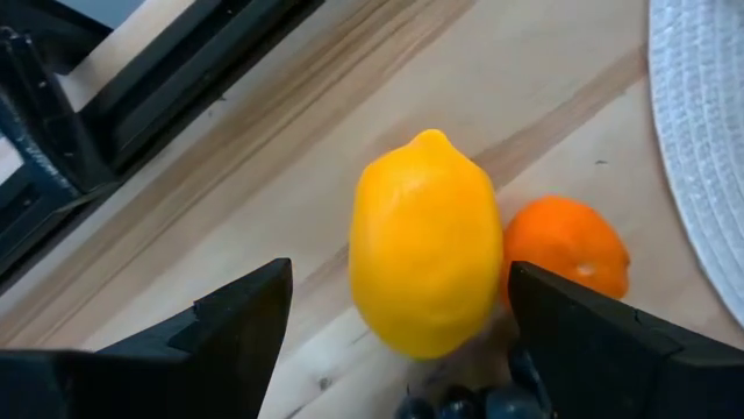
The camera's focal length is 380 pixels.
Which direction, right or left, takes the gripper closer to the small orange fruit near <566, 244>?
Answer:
Right.
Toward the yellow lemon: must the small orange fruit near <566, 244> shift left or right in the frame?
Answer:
Left.
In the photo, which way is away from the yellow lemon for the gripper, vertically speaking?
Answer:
Down.
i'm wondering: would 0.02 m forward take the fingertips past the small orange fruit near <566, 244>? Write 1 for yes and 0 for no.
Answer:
1
